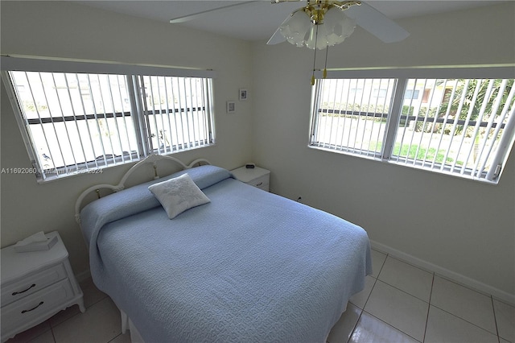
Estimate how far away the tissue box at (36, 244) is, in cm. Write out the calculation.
Opposite edges: (15, 251), (58, 240)
Real size ~ 32.3 cm
Size in pixels = sqrt((58 - 15)**2 + (251 - 240)**2) = 44 px
Focal length ~ 230 px
Distance = focal length * real size / size in pixels = 230 * 32.3 / 44 = 168.8 cm
